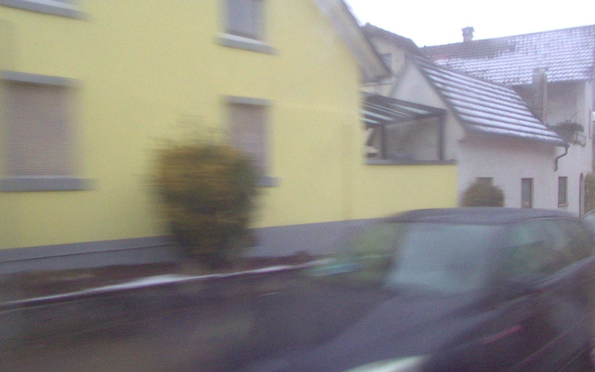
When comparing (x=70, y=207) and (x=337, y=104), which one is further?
(x=337, y=104)

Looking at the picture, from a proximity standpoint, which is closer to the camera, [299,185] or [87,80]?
[87,80]

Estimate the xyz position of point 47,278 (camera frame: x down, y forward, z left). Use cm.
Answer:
(113, 588, 311)

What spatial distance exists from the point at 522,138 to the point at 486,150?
190 centimetres

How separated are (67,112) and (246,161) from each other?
290 centimetres

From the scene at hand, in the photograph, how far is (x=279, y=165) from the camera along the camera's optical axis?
376 inches

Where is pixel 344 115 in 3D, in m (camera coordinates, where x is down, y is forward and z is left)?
(-1.59, 10.43, -1.13)

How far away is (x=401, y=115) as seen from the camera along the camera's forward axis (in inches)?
514

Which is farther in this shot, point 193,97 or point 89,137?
point 193,97

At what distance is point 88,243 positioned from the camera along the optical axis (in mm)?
7599

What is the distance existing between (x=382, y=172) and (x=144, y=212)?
18.6 ft

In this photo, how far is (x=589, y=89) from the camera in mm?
19377

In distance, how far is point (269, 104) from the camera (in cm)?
927

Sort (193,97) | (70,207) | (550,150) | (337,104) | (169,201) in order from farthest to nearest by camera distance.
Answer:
1. (550,150)
2. (337,104)
3. (193,97)
4. (70,207)
5. (169,201)

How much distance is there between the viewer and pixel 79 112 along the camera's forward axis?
755 centimetres

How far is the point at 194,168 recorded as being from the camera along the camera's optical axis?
6.93 metres

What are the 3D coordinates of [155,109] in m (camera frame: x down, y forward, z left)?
(-1.30, 8.19, 2.50)

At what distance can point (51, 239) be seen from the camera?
733 cm

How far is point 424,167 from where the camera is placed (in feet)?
37.1

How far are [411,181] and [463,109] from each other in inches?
102

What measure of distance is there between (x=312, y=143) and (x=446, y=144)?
14.0 feet

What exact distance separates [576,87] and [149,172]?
62.9 ft

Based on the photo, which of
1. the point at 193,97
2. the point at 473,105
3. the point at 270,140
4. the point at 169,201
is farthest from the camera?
the point at 473,105
